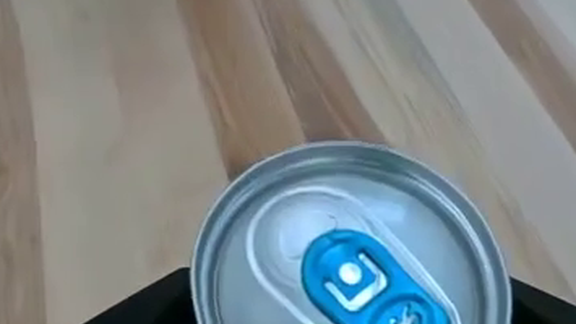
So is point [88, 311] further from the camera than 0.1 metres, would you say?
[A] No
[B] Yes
[B]
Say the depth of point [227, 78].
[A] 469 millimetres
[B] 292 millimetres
[B]
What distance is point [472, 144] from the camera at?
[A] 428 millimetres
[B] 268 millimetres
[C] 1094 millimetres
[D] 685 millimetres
[B]
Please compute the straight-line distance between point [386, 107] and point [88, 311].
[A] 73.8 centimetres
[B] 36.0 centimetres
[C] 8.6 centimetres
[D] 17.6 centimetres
[D]
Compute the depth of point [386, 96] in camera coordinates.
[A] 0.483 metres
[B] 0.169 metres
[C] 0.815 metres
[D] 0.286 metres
[D]
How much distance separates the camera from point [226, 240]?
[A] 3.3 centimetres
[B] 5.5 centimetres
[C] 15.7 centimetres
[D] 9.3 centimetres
[D]
